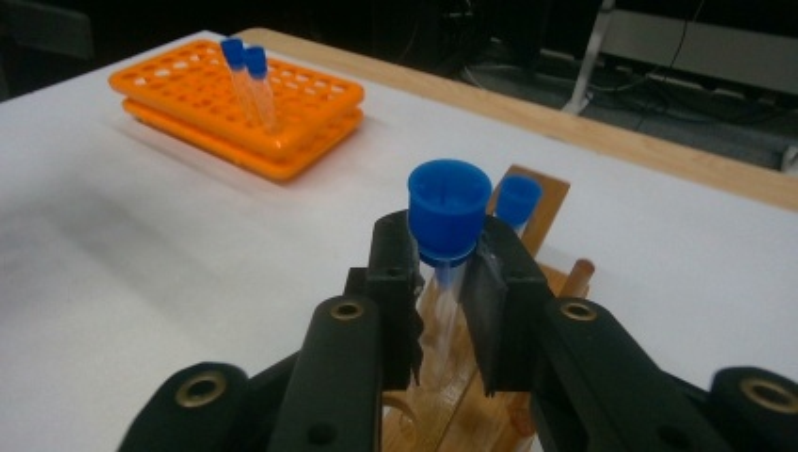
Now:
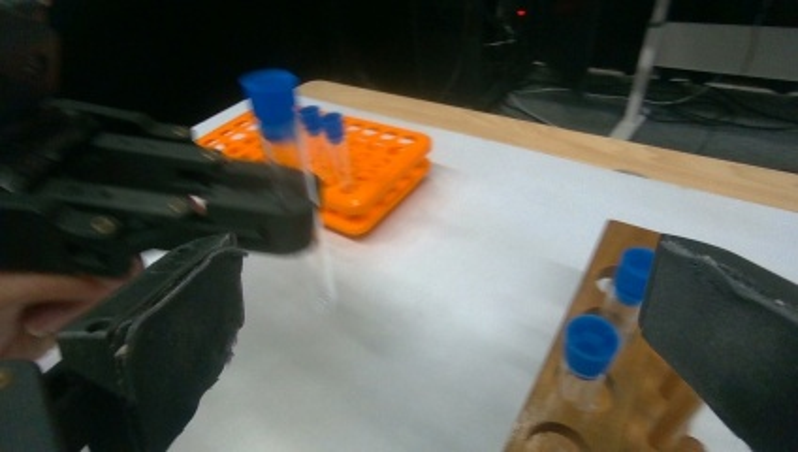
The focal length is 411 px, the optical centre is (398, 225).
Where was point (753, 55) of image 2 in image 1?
[686, 50]
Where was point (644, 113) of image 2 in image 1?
[588, 98]
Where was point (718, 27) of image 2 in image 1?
[658, 19]
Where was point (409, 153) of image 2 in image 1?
[339, 101]
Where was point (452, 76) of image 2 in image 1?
[408, 43]
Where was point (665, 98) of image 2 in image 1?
[608, 85]
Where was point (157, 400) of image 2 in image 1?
on the gripper
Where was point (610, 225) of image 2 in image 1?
[511, 168]
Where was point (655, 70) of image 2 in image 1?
[601, 56]
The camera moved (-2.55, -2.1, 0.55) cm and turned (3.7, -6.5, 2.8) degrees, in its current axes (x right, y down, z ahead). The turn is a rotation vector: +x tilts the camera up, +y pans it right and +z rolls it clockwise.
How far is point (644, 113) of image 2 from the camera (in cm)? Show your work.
Match in image 1: (588, 98)
Lens distortion: small
Without the rotation = (588, 98) rotated by (-3.7, 6.5, -2.8) degrees = (637, 109)
Parallax in x = 637 - 644 = -7 px, too small to triangulate
Depth ≈ 168.8 cm
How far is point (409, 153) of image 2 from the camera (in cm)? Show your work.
Match in image 1: (339, 101)
Lens distortion: small
Without the rotation = (339, 101) rotated by (-3.7, 6.5, -2.8) degrees = (381, 132)
Parallax in x = 381 - 409 = -28 px
Pixels from centre = 381 - 398 = -17 px
Depth = (focal length * move right - pixels from centre * move ahead) / parallax = (411 * (-2.55) - (-17) * 0.55) / (-28) = (-1048.05 - (-9.35)) / (-28) = -1038.7 / (-28) = 37.1 cm
